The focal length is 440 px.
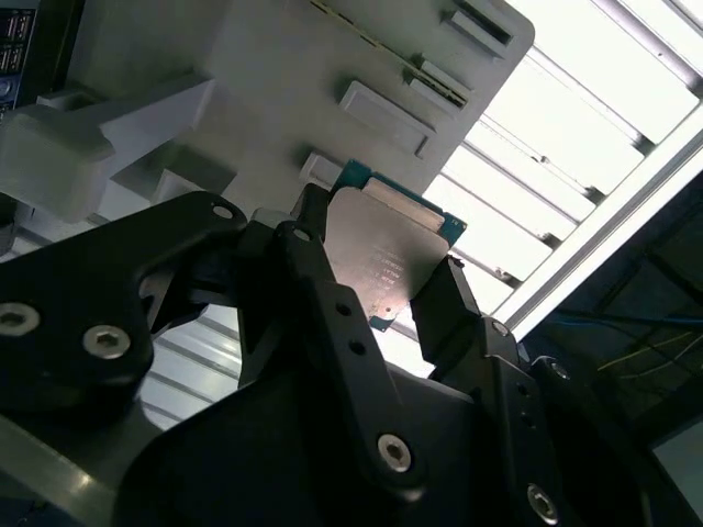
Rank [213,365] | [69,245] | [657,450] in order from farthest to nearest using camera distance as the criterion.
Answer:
[657,450]
[213,365]
[69,245]

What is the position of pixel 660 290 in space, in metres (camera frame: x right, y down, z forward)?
(0.905, 0.085, 1.251)

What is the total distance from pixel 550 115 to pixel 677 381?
1619 mm

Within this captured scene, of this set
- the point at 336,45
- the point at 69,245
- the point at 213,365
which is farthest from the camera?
the point at 213,365

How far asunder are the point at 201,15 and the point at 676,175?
0.300 meters

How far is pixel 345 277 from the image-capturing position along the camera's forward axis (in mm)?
144

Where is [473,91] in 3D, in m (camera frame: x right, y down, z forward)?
(0.071, -0.097, 0.247)

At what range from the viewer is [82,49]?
0.796 ft

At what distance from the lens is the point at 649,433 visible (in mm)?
1276

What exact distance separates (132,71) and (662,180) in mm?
332

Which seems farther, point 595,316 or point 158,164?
point 595,316

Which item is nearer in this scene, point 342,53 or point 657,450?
point 342,53

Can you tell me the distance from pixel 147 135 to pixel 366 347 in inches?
6.45

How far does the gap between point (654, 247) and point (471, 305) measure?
1332 mm

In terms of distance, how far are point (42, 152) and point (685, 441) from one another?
150.9 centimetres

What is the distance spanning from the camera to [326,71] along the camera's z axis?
24.5 cm

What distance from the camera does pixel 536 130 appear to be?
10.44 inches

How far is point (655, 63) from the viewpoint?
0.806ft

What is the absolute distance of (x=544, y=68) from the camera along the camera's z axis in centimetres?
24.8

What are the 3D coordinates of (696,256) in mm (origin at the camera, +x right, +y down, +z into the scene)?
(967, -14, 1197)

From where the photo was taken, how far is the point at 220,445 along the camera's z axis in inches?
2.37

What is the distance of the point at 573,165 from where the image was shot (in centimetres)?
27.5

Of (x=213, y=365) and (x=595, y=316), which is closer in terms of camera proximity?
(x=213, y=365)
